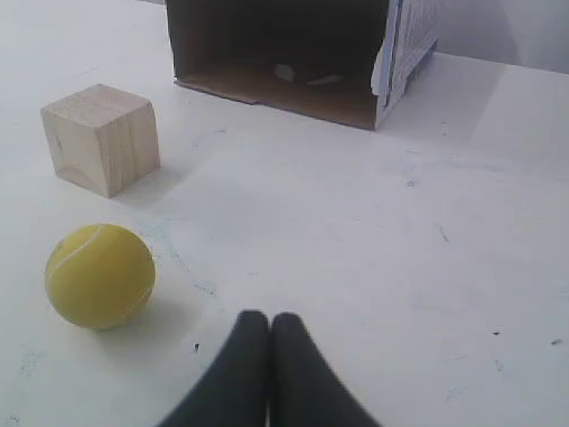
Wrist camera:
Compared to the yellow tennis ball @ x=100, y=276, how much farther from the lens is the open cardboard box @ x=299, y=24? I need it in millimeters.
419
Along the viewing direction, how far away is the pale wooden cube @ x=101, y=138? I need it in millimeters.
411
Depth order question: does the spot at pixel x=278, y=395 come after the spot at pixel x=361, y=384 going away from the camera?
No.
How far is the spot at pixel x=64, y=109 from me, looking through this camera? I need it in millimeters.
427
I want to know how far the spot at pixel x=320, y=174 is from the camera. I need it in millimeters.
474
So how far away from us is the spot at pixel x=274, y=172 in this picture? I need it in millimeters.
475
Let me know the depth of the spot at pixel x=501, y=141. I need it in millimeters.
522
